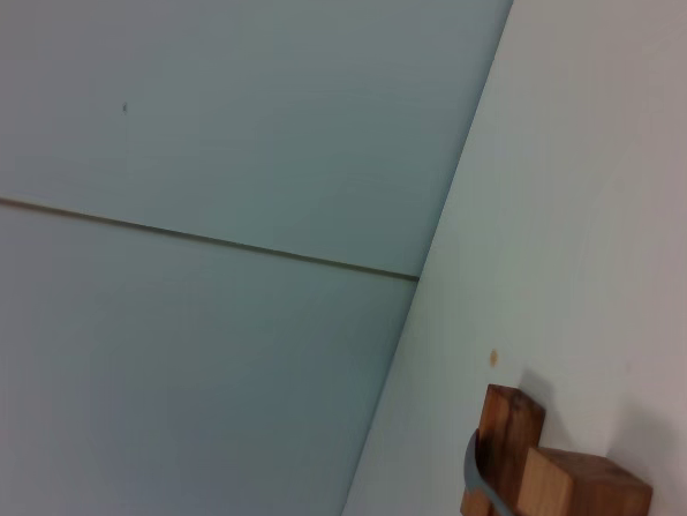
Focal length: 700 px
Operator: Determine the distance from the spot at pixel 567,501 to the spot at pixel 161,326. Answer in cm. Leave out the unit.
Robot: 35.0
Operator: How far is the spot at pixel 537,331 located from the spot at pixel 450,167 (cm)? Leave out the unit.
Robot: 19.1
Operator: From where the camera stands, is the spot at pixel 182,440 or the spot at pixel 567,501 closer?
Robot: spot at pixel 567,501
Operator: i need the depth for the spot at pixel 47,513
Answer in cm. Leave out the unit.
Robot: 56.1
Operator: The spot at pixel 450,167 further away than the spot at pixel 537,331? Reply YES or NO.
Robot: YES
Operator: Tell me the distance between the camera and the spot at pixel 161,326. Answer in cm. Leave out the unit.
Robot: 50.3
